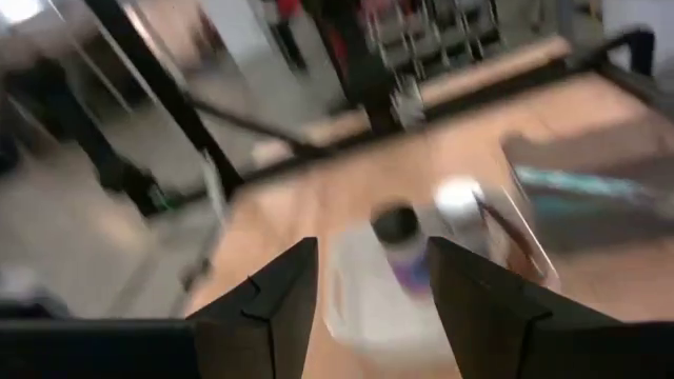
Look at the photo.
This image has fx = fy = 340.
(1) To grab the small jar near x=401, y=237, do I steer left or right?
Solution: Hmm, right.
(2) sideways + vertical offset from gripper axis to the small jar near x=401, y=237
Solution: It's 4.9 centimeters right and 9.7 centimeters down.
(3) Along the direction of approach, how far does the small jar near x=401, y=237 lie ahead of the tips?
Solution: The small jar near x=401, y=237: 18.9 centimeters.
